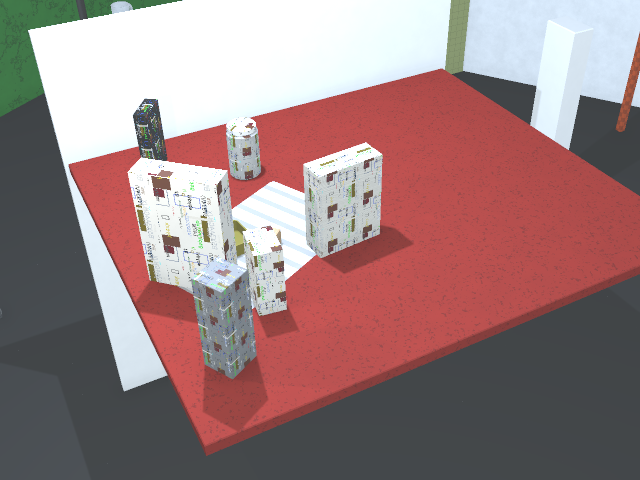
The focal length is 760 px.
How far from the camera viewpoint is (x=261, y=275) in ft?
4.998

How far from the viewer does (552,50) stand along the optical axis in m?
3.001

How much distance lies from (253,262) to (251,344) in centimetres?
16.3

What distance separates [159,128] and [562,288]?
1100 millimetres

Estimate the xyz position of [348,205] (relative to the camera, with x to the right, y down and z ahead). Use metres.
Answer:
(0.064, -0.077, 1.696)

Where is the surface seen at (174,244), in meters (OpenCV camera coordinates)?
(-0.307, 0.009, 1.595)

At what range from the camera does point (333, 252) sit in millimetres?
1749

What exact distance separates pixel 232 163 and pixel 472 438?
1.212 meters

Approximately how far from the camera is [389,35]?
235.6cm

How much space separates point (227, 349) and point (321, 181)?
0.427 m

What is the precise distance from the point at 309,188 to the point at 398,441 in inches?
44.84

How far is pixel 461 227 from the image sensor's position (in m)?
1.821

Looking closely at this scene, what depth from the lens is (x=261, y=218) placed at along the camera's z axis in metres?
1.866

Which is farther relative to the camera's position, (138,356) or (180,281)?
(138,356)

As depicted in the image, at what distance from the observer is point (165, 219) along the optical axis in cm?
156.0

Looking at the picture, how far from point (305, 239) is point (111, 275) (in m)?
0.840

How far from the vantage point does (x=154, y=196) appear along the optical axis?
1530 mm

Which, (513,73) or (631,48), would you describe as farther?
(513,73)

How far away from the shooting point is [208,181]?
1478mm

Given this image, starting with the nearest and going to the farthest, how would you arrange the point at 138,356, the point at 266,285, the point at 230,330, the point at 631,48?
1. the point at 230,330
2. the point at 266,285
3. the point at 138,356
4. the point at 631,48

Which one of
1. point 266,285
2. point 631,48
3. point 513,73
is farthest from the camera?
point 513,73

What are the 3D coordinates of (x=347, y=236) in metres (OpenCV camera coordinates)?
(0.063, -0.008, 1.747)
